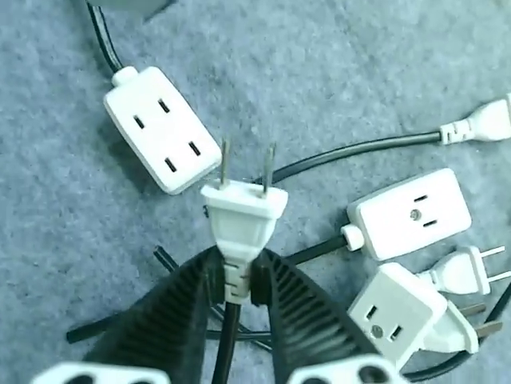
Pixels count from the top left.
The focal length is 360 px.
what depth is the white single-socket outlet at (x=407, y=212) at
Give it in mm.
164mm

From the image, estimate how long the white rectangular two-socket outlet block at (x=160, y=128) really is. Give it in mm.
59mm

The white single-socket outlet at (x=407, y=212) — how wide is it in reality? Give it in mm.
31mm

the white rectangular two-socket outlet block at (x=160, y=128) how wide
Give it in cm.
3.0cm

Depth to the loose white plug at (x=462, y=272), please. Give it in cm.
17.6cm

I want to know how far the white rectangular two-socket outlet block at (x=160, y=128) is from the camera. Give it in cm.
15.3cm

